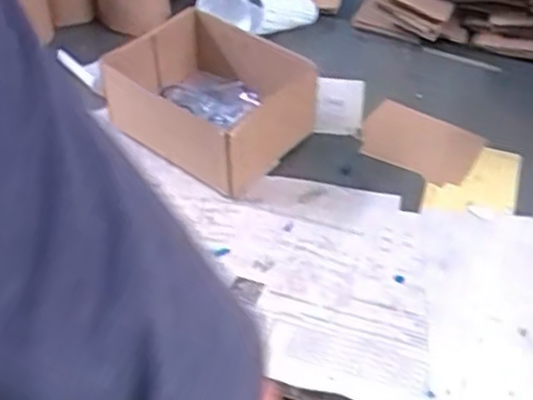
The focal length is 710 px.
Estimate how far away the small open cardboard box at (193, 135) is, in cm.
79.7
